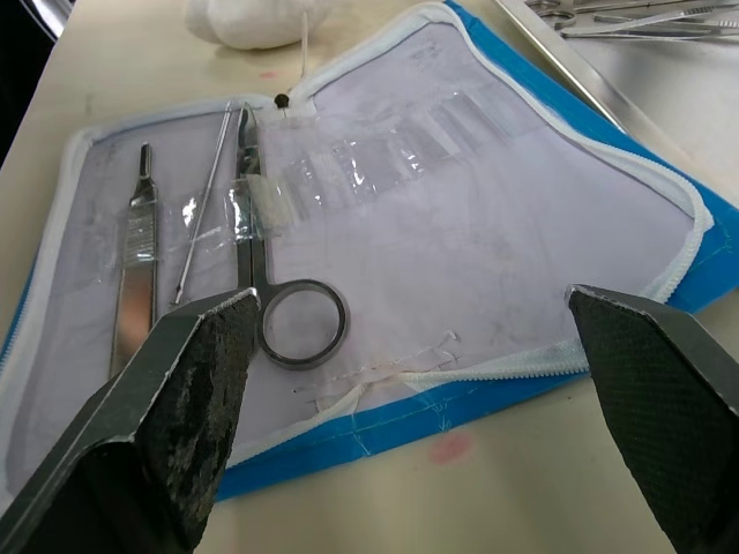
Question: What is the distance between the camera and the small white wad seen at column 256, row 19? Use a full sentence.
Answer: The image puts the small white wad seen at column 256, row 19 at a depth of 0.221 m.

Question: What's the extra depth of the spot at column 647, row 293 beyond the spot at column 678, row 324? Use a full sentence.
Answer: From the camera, the spot at column 647, row 293 is more distant than the spot at column 678, row 324 by 0.022 m.

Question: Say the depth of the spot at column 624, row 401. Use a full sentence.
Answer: The distance between the lens and the spot at column 624, row 401 is 0.082 m.

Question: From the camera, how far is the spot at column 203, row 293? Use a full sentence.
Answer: The spot at column 203, row 293 sits 0.113 m from the camera.

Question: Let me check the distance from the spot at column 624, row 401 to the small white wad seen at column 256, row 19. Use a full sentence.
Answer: The distance from the spot at column 624, row 401 to the small white wad seen at column 256, row 19 is 0.227 m.

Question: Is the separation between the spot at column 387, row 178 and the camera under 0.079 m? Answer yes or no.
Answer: no

